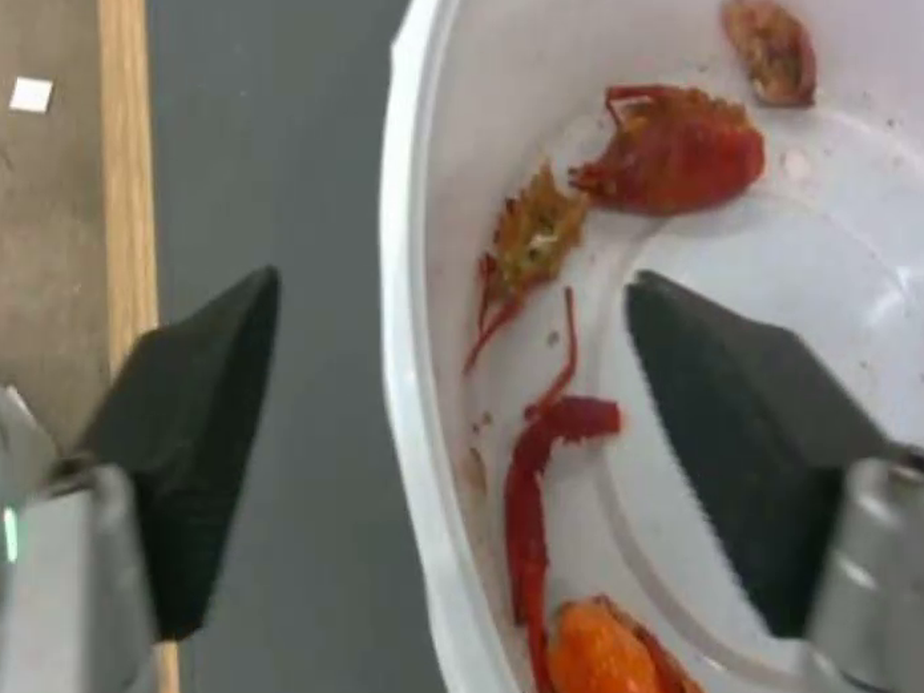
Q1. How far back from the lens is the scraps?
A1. 19.5 centimetres.

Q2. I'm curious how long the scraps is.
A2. 4.6 centimetres.

